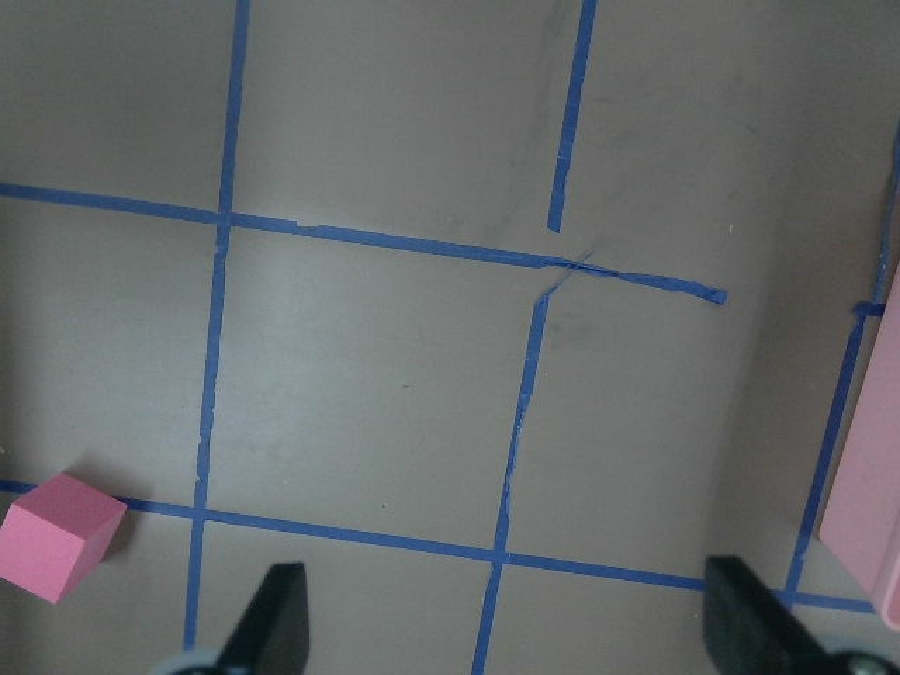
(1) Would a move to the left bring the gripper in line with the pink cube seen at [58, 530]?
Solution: Yes
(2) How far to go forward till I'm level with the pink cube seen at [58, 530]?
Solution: 11.3 inches
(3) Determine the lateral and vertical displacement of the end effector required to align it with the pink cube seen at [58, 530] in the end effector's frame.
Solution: Left by 11.6 inches and down by 4.3 inches
